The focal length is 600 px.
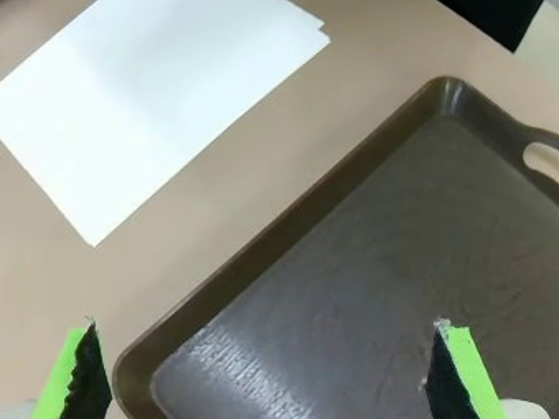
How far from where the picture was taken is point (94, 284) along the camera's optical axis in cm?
47.2

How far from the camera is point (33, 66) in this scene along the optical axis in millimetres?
563

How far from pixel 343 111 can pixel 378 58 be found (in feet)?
0.228

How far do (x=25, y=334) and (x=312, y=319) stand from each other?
23.4cm

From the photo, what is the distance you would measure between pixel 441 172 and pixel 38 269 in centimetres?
35.2

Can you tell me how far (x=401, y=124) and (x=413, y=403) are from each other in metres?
0.229

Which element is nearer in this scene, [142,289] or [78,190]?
[142,289]

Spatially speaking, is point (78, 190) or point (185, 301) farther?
point (78, 190)

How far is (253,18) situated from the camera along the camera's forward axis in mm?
574

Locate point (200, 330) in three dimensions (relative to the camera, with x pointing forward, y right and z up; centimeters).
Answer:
(44.7, -6.0, -9.3)

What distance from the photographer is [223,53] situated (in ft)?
1.832

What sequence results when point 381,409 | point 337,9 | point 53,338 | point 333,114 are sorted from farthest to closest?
1. point 337,9
2. point 333,114
3. point 53,338
4. point 381,409

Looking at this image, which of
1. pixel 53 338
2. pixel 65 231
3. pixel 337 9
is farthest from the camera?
pixel 337 9

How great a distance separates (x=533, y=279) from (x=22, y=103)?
496mm

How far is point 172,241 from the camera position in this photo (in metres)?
0.484

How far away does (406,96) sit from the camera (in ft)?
1.744

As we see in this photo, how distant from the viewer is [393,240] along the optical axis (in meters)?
0.471

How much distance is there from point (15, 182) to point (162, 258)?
16.3 centimetres

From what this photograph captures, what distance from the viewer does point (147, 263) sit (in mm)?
477

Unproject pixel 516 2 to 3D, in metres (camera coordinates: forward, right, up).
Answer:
(0.730, 0.324, 0.275)

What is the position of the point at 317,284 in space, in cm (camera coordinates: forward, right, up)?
(46.0, 2.9, -5.8)

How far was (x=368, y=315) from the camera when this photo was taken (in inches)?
17.63

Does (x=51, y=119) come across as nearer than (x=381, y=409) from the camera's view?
No
